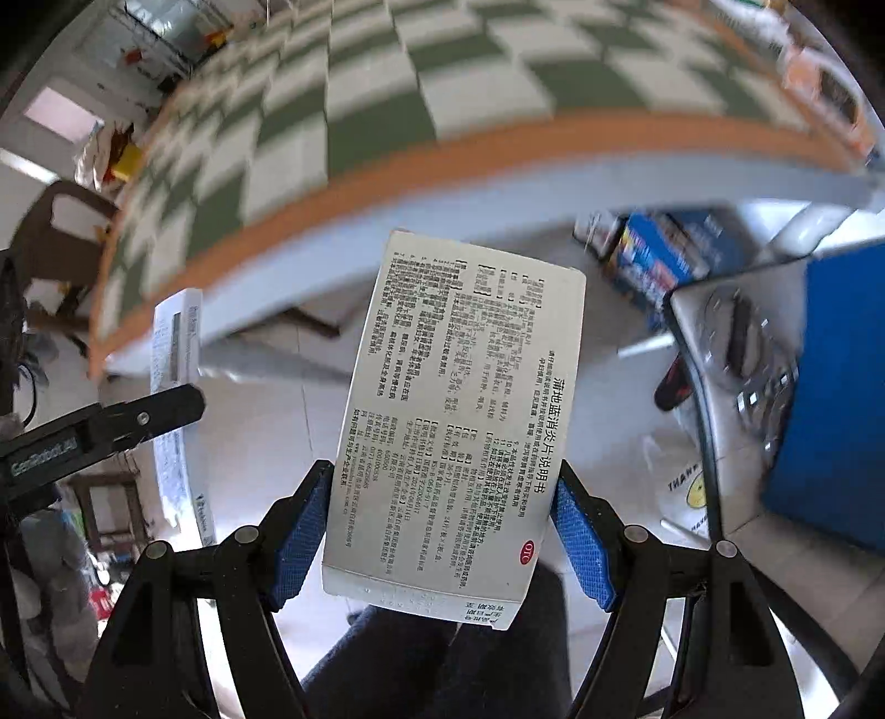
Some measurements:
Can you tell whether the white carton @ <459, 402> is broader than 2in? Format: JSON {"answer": true}
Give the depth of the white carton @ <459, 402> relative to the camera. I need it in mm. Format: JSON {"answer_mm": 111}
